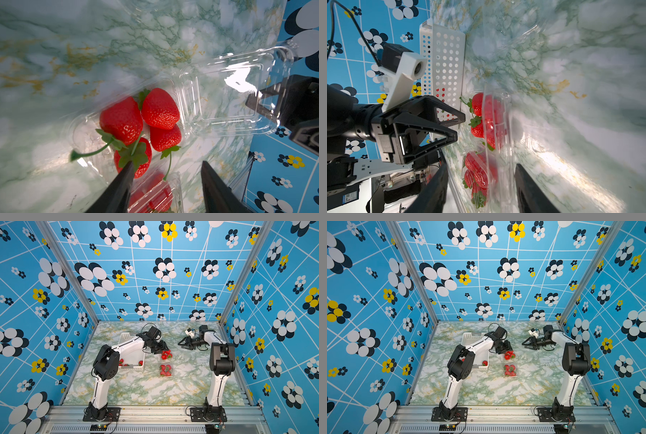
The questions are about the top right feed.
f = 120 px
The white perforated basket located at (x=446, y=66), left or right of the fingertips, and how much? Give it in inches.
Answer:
Left 3.0 in.
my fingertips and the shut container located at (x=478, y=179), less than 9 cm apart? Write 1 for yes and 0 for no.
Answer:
0
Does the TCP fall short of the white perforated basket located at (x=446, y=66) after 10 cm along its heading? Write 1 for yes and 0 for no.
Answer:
1
